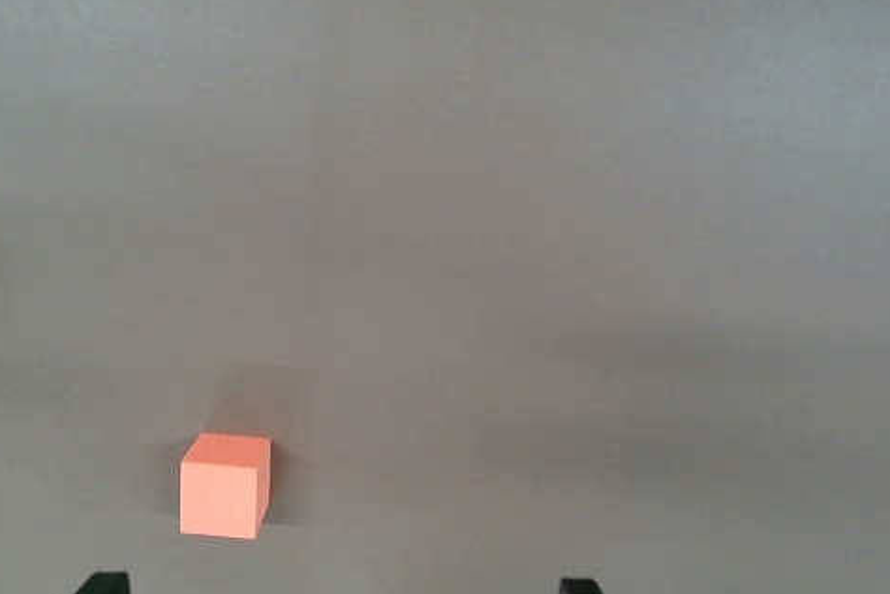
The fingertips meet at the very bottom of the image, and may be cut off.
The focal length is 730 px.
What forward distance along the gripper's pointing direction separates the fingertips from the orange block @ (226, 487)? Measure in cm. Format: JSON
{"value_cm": 40.0}

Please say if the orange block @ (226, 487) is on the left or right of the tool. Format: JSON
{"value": "left"}

